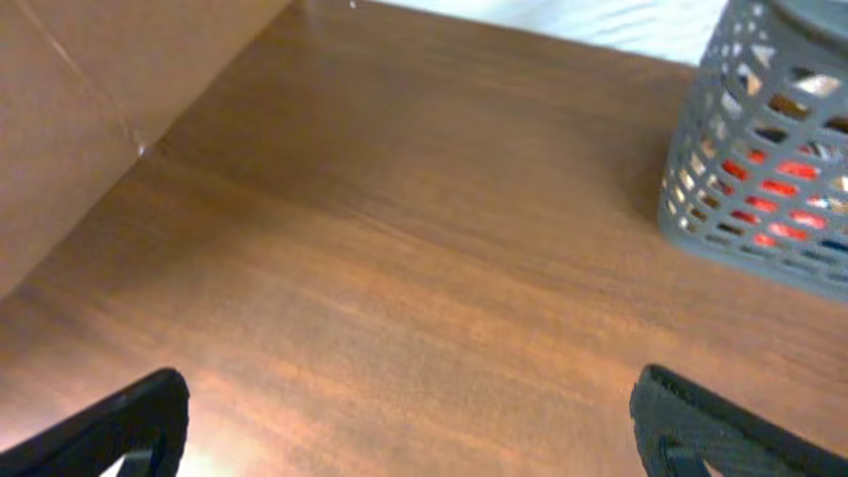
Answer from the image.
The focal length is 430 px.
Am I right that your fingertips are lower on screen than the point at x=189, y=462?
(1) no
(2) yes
(1) no
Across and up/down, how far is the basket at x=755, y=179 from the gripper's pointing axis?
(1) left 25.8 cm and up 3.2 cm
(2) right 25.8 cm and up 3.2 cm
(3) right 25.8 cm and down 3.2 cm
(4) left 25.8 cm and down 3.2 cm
(3) right 25.8 cm and down 3.2 cm
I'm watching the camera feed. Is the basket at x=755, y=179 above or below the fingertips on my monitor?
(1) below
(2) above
(2) above
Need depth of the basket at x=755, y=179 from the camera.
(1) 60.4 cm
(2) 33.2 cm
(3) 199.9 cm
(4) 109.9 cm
(2) 33.2 cm
